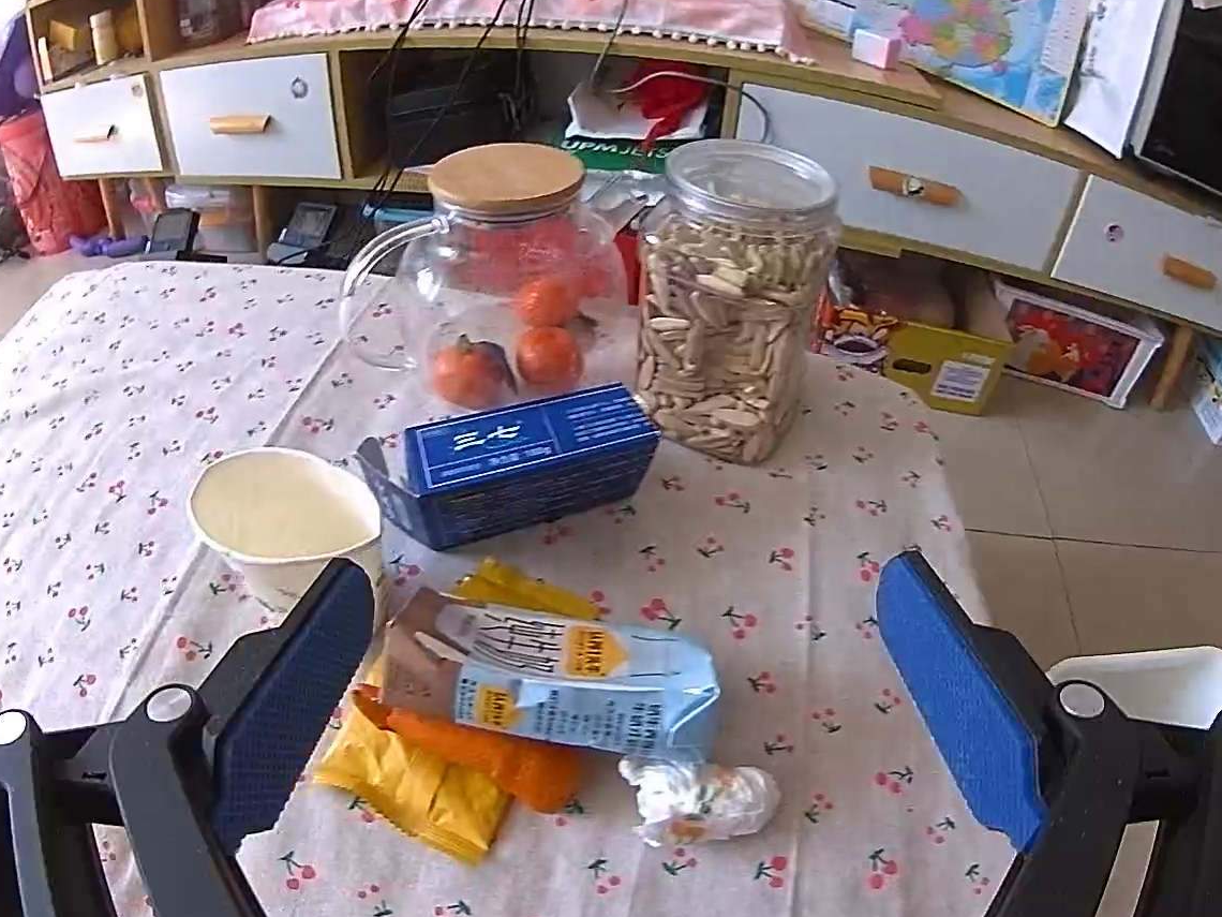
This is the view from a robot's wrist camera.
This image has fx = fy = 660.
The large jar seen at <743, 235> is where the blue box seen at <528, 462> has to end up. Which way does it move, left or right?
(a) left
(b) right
b
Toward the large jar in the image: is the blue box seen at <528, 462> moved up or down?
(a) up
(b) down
a
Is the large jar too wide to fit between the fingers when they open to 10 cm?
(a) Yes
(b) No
b
